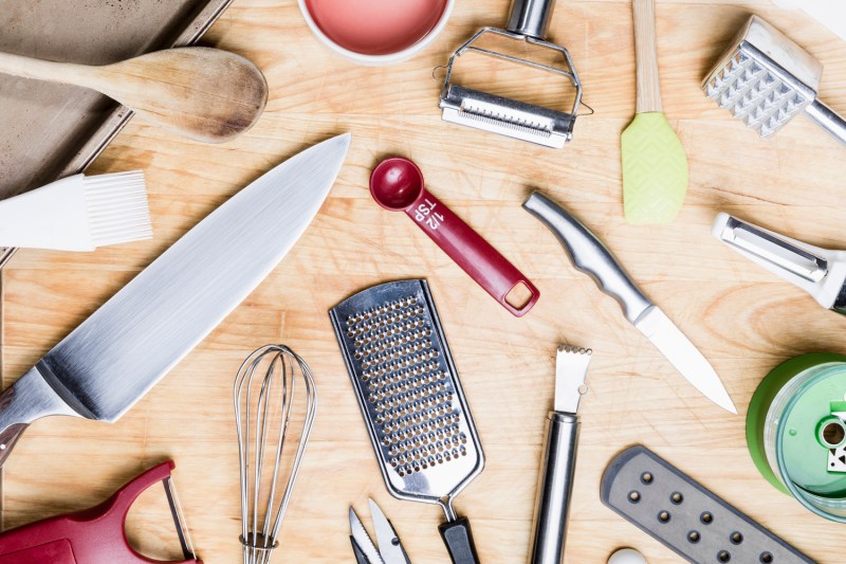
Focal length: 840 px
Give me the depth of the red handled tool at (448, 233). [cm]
48.5

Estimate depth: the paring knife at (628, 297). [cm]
48.5

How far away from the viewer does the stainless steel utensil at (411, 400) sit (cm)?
49.5

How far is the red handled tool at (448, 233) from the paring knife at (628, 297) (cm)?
11.0

